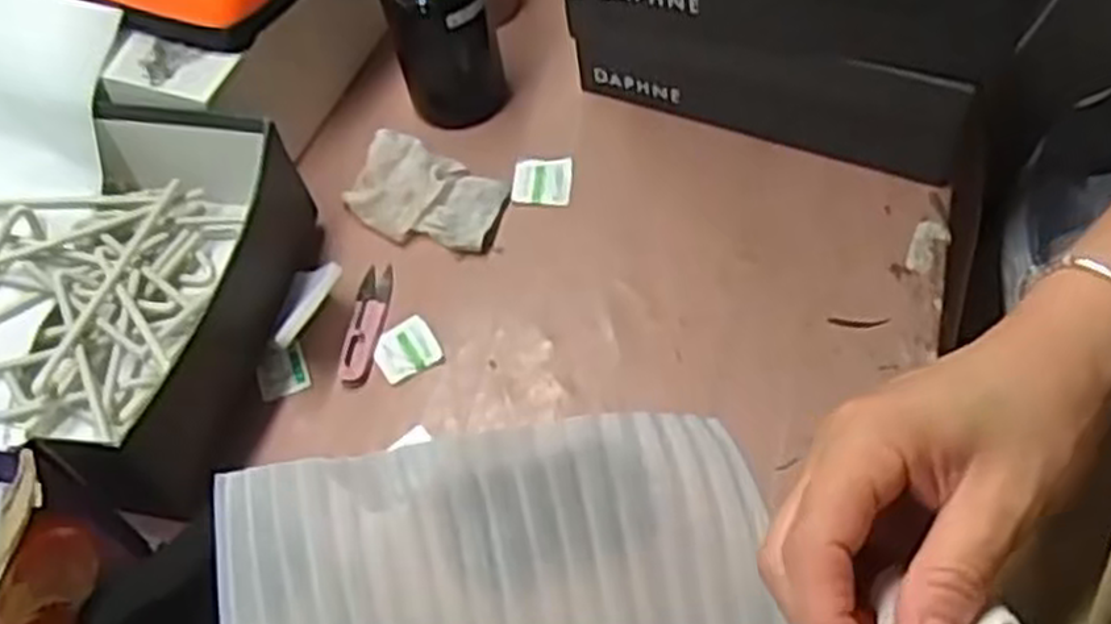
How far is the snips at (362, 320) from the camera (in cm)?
73.0
